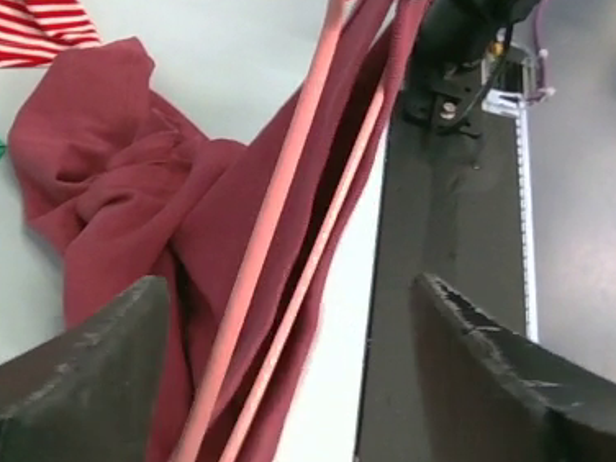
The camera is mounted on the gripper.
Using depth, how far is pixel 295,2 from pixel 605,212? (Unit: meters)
0.329m

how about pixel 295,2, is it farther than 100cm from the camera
no

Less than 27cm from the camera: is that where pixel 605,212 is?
no

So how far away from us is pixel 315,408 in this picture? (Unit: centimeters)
40.3cm

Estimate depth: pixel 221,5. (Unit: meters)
0.549m

